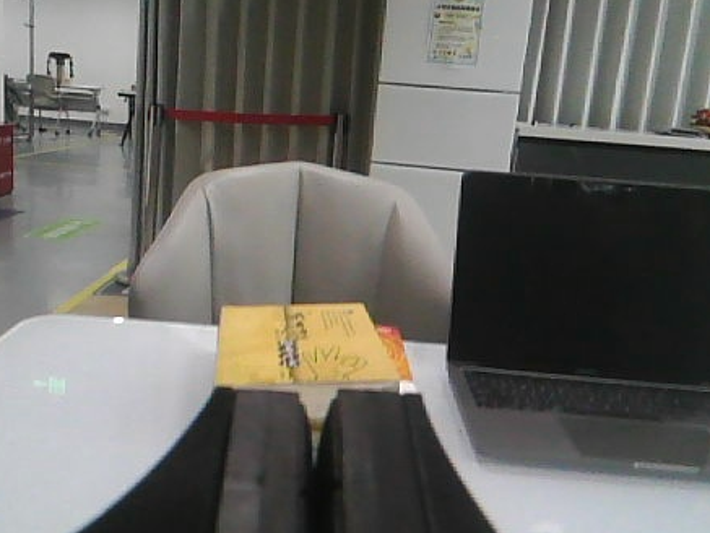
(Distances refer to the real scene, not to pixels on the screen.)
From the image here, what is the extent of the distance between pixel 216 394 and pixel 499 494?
0.53 m

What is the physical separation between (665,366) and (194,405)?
49.2cm

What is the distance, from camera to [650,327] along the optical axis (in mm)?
855

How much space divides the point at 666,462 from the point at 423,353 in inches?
11.73

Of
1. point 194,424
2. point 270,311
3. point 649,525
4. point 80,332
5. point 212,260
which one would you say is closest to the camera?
point 194,424

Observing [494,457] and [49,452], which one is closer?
[49,452]

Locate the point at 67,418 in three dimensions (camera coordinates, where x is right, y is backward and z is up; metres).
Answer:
(-0.242, -0.662, -0.128)

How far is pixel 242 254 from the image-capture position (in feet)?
3.90

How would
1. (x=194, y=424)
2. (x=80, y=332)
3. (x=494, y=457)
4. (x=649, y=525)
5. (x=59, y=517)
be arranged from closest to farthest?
(x=194, y=424) → (x=59, y=517) → (x=649, y=525) → (x=494, y=457) → (x=80, y=332)

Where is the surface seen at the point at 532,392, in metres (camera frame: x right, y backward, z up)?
(0.173, -0.790, -0.123)

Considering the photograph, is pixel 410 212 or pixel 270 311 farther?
pixel 410 212

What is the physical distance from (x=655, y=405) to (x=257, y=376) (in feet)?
1.33

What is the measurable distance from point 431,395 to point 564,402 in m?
0.13

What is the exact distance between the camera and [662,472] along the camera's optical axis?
654 mm

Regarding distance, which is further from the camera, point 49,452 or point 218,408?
point 49,452

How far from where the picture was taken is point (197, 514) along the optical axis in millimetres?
83

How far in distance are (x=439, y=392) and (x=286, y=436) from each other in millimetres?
697

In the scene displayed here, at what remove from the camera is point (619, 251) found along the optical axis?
2.784ft

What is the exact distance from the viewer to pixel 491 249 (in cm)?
84.3

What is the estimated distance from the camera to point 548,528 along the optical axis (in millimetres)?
561

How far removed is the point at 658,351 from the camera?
856mm

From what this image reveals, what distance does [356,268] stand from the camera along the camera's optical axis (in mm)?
1224

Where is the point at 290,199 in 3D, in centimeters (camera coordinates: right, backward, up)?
(-10.0, -122.4, 10.4)
